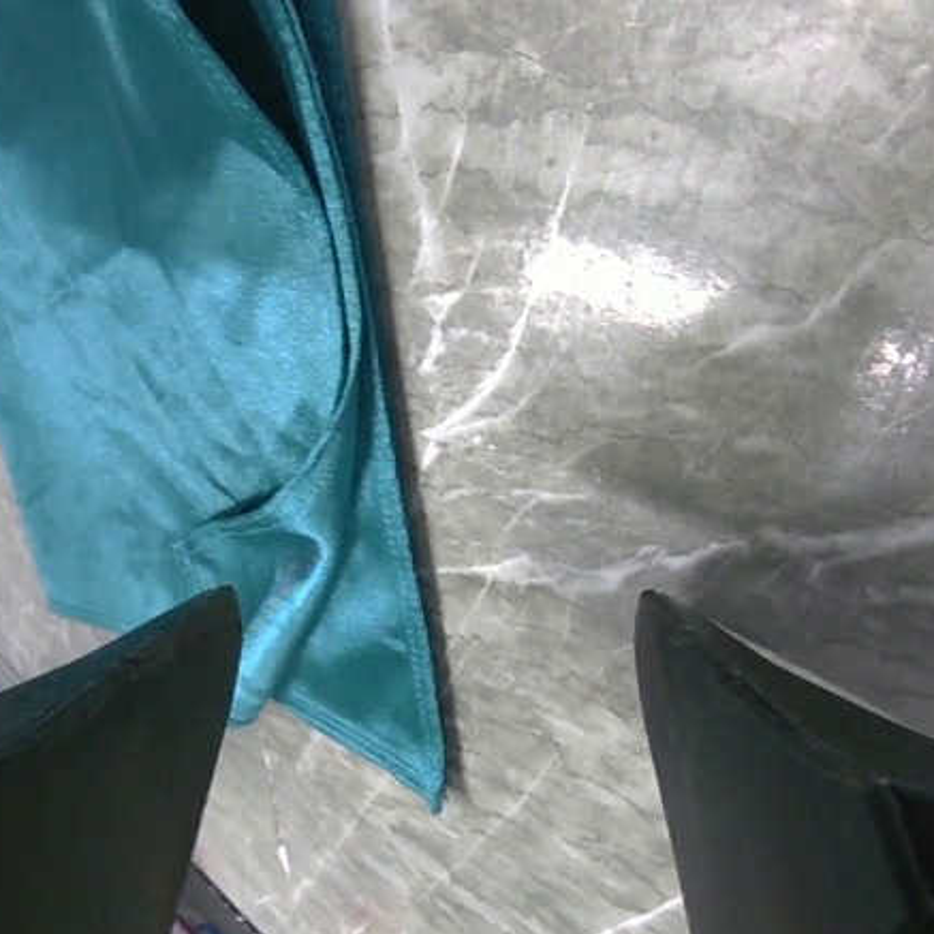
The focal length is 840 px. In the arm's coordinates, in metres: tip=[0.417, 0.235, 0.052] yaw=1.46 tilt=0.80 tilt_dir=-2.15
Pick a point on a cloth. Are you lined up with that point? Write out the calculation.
Cloth: at (139, 219)
Going straight down, the gripper lands at: (553, 534)
Offset right in the picture ≈ -0.136 m
Offset up in the picture ≈ 0.044 m
Picture right, in the arm's axes = (cos(yaw), sin(yaw)) = (cos(1.46), sin(1.46)) = (0.111, 0.994)
Picture up, in the arm's axes = (-sin(yaw), cos(yaw)) = (-0.994, 0.111)
Move = offset right × picture right + offset up × picture up = -0.136 × (0.111, 0.994) + 0.044 × (-0.994, 0.111) = (-0.059, -0.130) m
Target = tip + move = (0.417, 0.235) + (-0.059, -0.130) = (0.358, 0.105) m
Distance to move = √((-0.059)² + (-0.130)²) = 0.143 m
Lined up (within 0.02 m)? 0.143 ≥ 0.02, so no
